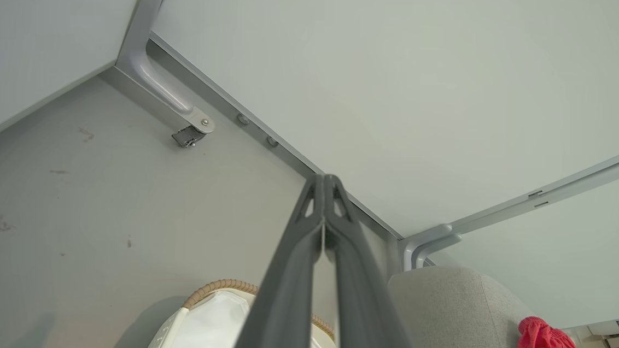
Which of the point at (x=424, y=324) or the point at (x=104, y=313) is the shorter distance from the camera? The point at (x=104, y=313) is closer.
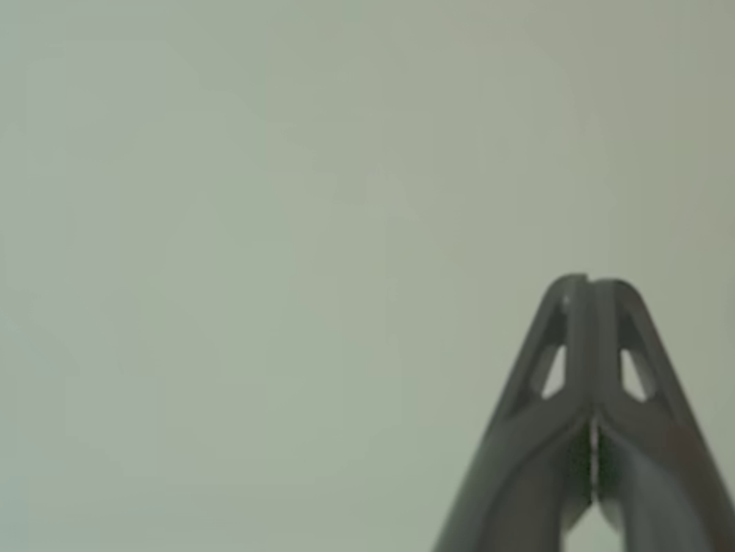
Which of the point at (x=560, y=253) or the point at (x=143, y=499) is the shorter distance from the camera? The point at (x=560, y=253) is closer.
